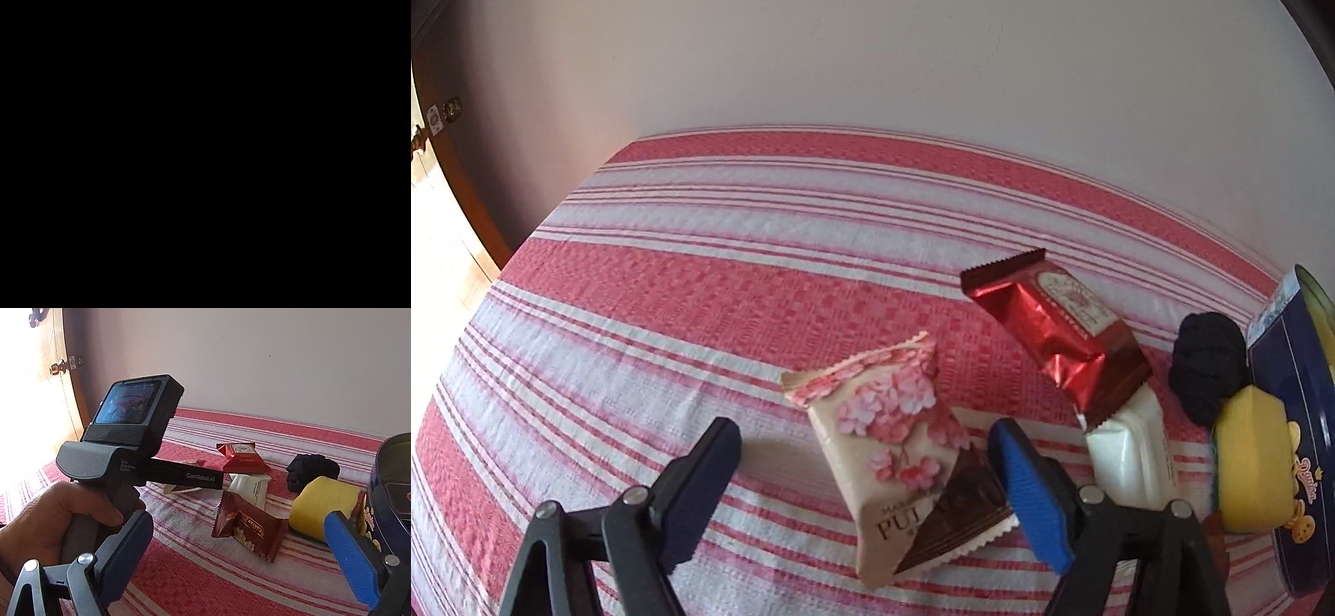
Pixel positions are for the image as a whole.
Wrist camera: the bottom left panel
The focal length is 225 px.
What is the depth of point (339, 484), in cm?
19.9
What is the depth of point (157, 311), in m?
0.52
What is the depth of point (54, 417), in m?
0.90
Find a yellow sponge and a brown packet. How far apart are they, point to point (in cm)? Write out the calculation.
Yellow sponge: at (326, 505), depth ≈ 17.9 cm
Brown packet: at (253, 526), depth ≈ 18.5 cm
Difference in the image plane ≈ 6.5 cm
Depth difference = 18.5 - 17.9 = 0.6 cm
Distance = √(difference in the image plane² + depth difference²) = √(6.5² + 0.6²) = 6.5 cm
